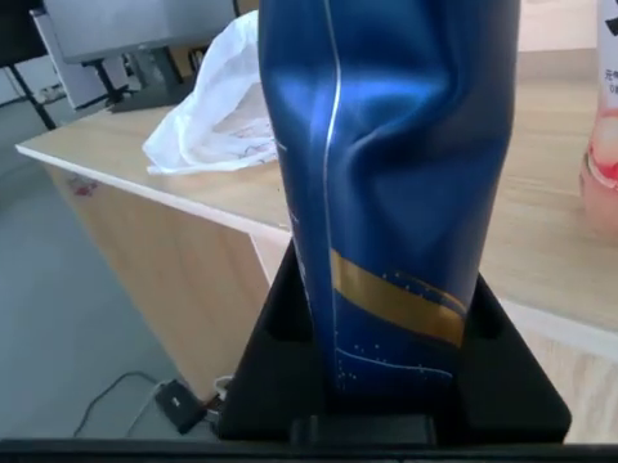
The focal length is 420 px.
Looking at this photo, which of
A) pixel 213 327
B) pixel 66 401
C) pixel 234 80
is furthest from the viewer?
pixel 66 401

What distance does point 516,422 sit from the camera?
6.2cm

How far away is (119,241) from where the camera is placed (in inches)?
44.34

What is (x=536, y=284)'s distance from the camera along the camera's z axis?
248 mm

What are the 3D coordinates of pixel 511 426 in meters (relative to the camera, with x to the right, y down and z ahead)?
(0.031, 0.030, 0.062)

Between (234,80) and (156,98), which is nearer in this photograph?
(234,80)

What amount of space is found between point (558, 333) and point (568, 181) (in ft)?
0.49

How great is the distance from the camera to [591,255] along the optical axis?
0.25 metres

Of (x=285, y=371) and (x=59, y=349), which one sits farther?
(x=59, y=349)

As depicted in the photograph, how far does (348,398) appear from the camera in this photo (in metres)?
0.07

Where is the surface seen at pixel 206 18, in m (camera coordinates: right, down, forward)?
(-0.206, -0.433, 0.871)

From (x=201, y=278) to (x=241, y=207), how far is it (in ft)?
3.03

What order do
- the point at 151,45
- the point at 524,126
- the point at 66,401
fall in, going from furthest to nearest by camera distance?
the point at 66,401, the point at 151,45, the point at 524,126

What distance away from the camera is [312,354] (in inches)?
3.06

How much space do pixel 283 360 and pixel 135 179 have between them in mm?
578

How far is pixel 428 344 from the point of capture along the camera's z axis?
66mm

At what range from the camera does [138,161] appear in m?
0.66

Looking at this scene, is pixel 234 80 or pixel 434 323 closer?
pixel 434 323

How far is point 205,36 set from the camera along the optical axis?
2.914 ft

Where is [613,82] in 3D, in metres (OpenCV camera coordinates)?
(0.158, -0.077, 0.206)

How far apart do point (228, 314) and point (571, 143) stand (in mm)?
1210

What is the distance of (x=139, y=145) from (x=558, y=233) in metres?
0.66
